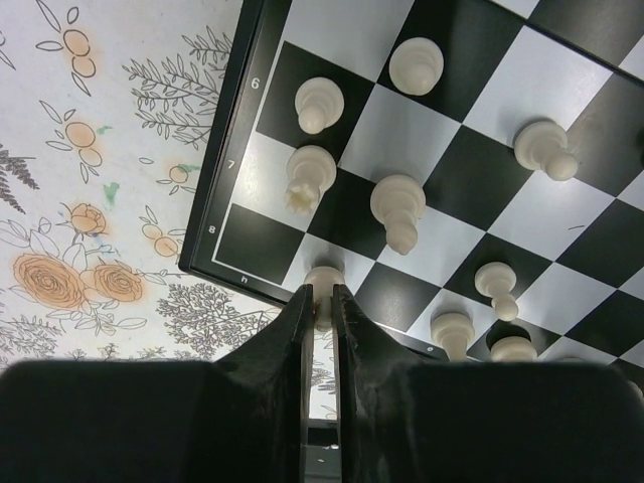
What is the lateral distance, with direction, from the gripper tips to the white pawn at pixel (x=541, y=143)? Use a full sentence.
Laterally, the white pawn at pixel (x=541, y=143) lies away from the gripper tips by 69 millimetres right.
How far ahead of your fingertips is the cream-white pawn at pixel (x=396, y=196), counting only the way the gripper faces? Use a full sentence.
To be level with the cream-white pawn at pixel (x=396, y=196), the gripper must still advance 19 millimetres.
What is the depth gap between the gripper fingertips and the white pawn at pixel (x=541, y=143), along the approach direction only? Use a full sentence.
The approach depth from the fingertips to the white pawn at pixel (x=541, y=143) is about 21 millimetres.
How far ahead, along the approach direction, is the board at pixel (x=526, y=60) from the gripper fingers? Use a full sentence.
The approach depth from the fingertips to the board is about 36 millimetres.
I need to center on the cream-white pawn at pixel (x=396, y=196). Shift left or right? Use a full sentence.
To reach the cream-white pawn at pixel (x=396, y=196), the hand has to go right.
